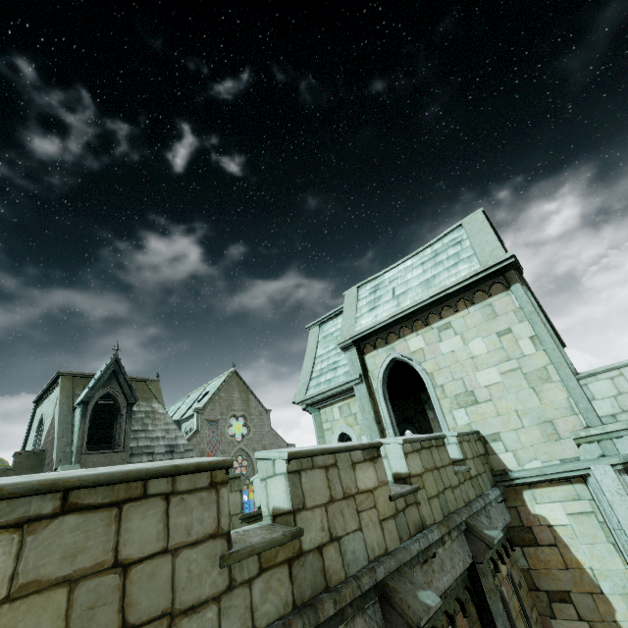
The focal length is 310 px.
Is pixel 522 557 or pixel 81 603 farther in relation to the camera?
pixel 522 557

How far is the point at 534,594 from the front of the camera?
7.86m

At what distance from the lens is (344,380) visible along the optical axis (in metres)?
12.5

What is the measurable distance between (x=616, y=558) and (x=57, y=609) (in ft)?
34.6

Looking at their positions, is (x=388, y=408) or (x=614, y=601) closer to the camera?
(x=614, y=601)

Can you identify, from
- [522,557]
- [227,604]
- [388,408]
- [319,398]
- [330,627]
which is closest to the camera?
[227,604]

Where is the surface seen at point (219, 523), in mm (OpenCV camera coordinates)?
(-887, 1962, 2941)

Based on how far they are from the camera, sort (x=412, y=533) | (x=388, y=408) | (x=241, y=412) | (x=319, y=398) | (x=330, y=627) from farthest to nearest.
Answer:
(x=241, y=412) > (x=319, y=398) > (x=388, y=408) > (x=412, y=533) > (x=330, y=627)

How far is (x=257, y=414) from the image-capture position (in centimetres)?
4531

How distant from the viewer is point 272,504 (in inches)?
151

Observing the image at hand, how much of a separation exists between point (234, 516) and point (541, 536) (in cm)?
775

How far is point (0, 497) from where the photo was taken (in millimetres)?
2021

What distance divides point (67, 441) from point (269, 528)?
18921 millimetres

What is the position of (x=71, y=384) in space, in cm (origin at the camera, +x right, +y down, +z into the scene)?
(-1503, 434, 1944)

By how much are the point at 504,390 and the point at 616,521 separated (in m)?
3.48

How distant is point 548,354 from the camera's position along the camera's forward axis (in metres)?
8.73

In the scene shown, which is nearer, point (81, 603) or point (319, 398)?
point (81, 603)

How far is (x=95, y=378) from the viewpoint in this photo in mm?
19078

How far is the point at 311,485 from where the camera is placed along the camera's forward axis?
396 cm

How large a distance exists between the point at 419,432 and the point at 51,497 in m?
16.2

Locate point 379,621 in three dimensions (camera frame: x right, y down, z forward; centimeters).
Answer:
(78, 370, 378)

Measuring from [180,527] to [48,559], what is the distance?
898 mm

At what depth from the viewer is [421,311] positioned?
37.2ft
